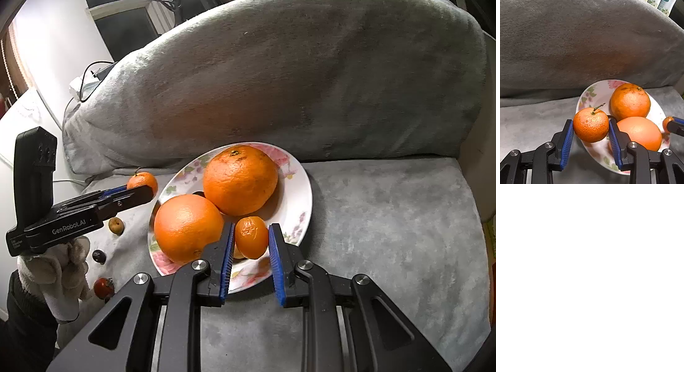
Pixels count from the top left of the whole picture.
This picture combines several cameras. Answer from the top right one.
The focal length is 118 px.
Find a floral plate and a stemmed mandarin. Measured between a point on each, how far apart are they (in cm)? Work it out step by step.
Floral plate: pixel (591, 93), depth ≈ 19.9 cm
Stemmed mandarin: pixel (591, 125), depth ≈ 10.2 cm
Difference in the image plane ≈ 2.7 cm
Depth difference = 19.9 - 10.2 = 9.7 cm
Distance = √(difference in the image plane² + depth difference²) = √(2.7² + 9.7²) = 10.1 cm
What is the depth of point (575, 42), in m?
0.127
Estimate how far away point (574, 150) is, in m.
0.151
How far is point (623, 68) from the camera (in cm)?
20.6
